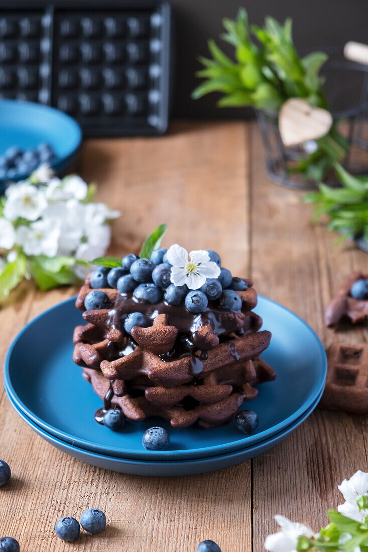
Q: distance between the green foliage sprig at <269, 80> and the waffle on the table at <169, 372>?
Answer: approximately 17.5 inches
Please tell me how long the waffle on the table at <169, 372> is.
Answer: approximately 4.7 inches
will need to grip the green foliage sprig at <269, 80>, how wide is it
Answer: approximately 4.4 inches
Width across the wooden heart ornament, please.
Answer: approximately 2.0 inches
Checking: how far is the waffle on the table at <169, 372> from my camera right now?
Answer: approximately 20.0 inches
